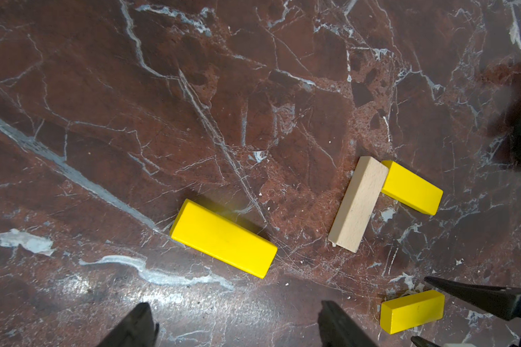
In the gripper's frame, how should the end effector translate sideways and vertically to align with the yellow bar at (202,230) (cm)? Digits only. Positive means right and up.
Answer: -2.7, -2.4
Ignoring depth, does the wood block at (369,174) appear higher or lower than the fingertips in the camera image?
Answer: higher
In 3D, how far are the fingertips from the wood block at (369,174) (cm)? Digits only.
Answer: 19.9
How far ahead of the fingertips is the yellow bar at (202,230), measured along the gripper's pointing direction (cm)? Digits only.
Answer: 8.4
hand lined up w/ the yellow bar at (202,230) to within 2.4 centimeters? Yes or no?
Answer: no
